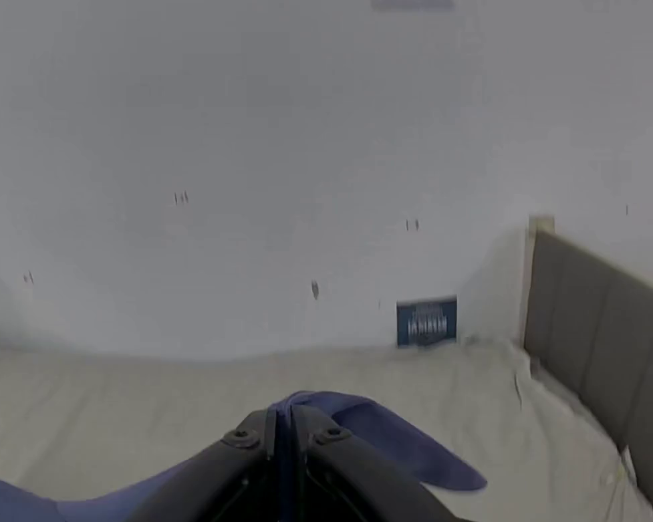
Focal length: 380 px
(1) depth of pixel (305, 32)
Solution: 85.2 cm, roughly.
(2) Find the distance between pixel (152, 263) and the camera.
Solution: Depth: 102.2 cm.
(3) Can you measure pixel (305, 32) to pixel (7, 310)?
Solution: Looks like 139.8 cm.
(4) Is pixel (7, 310) less than 200 cm out from the lens? Yes or no?
Solution: Yes.
